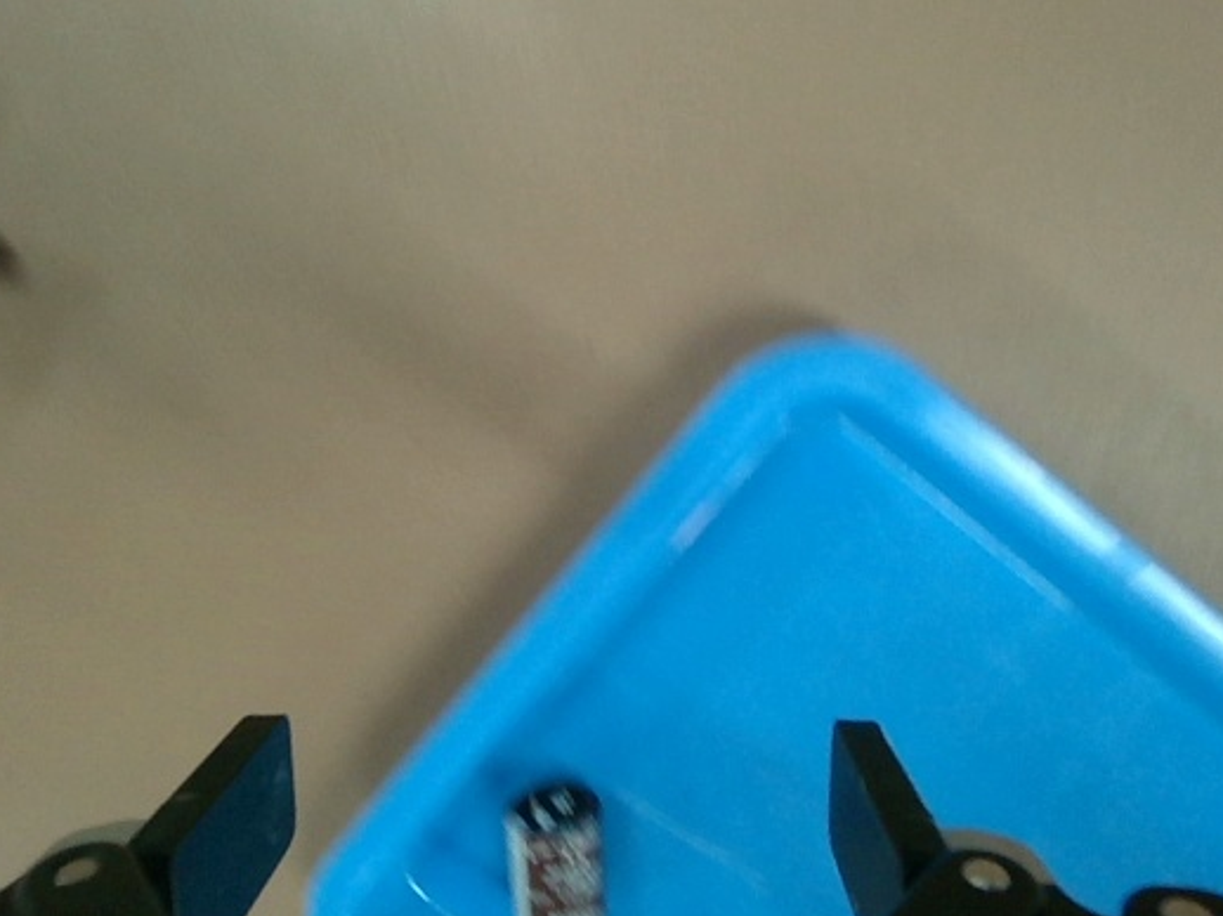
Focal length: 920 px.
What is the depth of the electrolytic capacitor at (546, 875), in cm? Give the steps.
Real size ≈ 2.8 cm
Opposite edges: (511, 877), (603, 872)
Apparent size = √((603 − 511)² + (877 − 872)²) = 92 px
Depth = focal length × real size / apparent size = 920 × 2.8 / 92 = 28.0 cm
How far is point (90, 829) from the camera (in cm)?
31.5
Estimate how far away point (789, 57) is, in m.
0.25
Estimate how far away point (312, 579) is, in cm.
29.5
